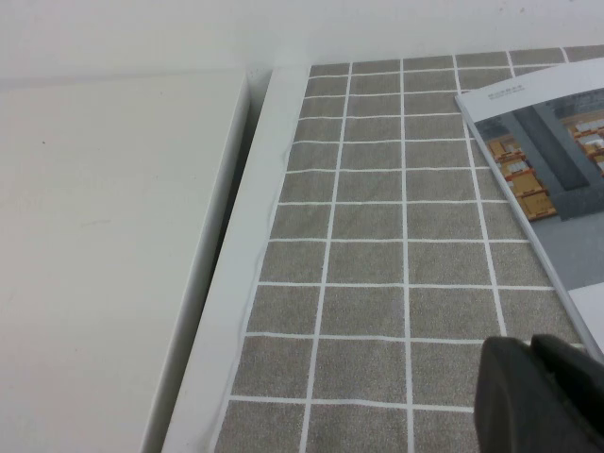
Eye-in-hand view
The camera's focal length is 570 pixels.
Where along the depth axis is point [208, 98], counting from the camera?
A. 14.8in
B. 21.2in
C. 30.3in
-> B. 21.2in
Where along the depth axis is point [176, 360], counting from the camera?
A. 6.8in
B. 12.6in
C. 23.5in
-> B. 12.6in
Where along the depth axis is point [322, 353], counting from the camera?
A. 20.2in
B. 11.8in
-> B. 11.8in
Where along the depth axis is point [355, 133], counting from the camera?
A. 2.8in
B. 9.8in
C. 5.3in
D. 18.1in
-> D. 18.1in
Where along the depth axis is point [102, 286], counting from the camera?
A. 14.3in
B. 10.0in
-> A. 14.3in
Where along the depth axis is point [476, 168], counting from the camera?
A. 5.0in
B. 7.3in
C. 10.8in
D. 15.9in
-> D. 15.9in
